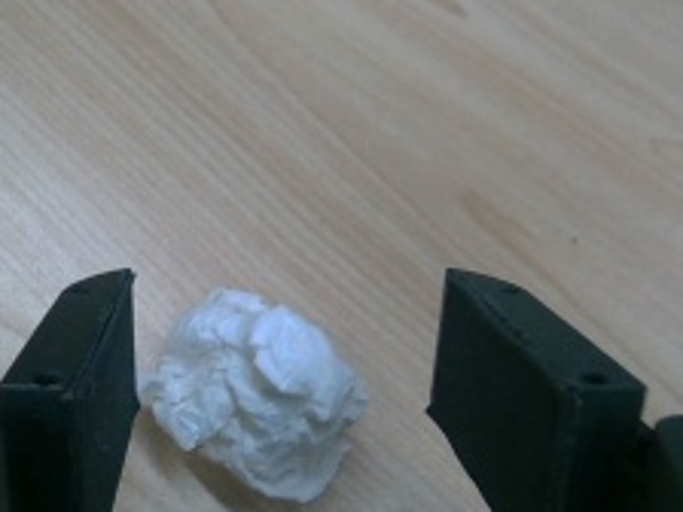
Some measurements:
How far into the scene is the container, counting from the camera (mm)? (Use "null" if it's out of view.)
null
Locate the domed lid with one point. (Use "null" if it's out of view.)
null
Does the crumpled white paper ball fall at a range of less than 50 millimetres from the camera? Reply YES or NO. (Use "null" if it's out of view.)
NO.
